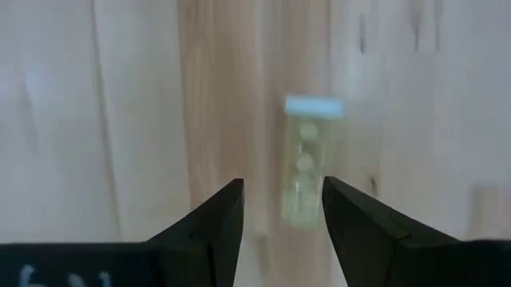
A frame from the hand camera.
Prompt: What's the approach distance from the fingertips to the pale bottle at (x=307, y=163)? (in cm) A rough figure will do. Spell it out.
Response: three centimetres

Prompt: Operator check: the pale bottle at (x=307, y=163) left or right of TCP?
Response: right

